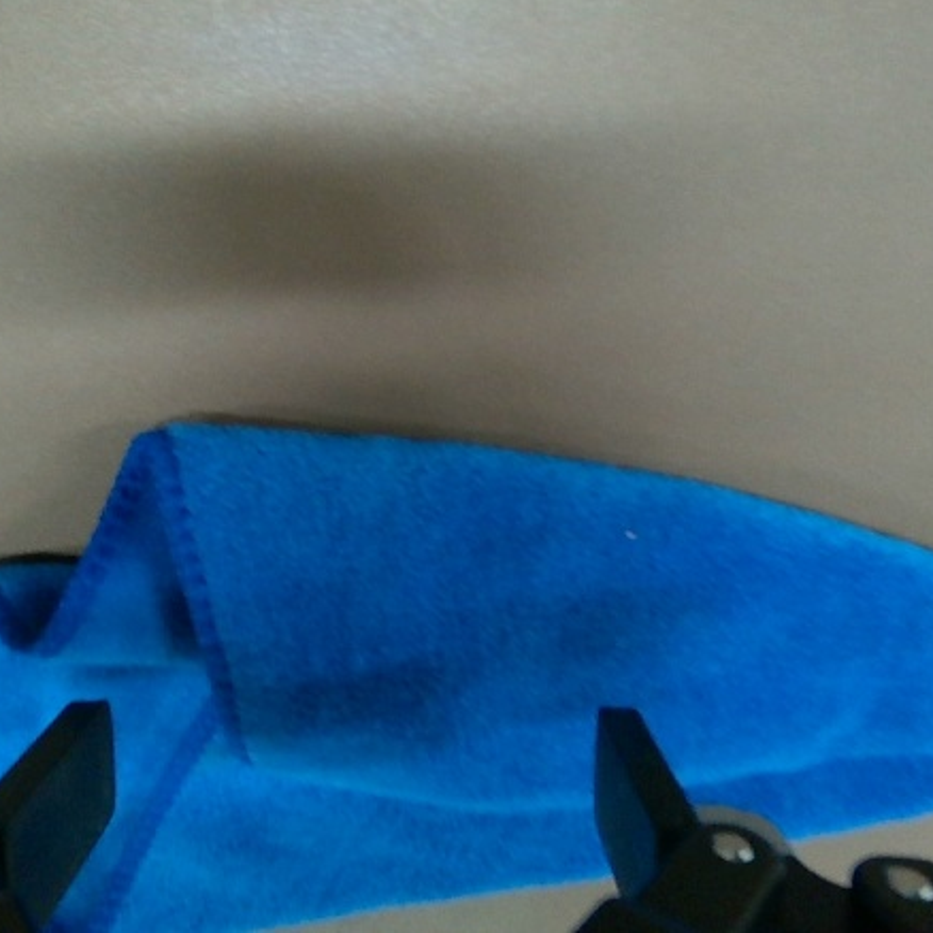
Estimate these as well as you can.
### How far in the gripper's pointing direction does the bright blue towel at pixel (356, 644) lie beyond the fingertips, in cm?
approximately 1.2 cm

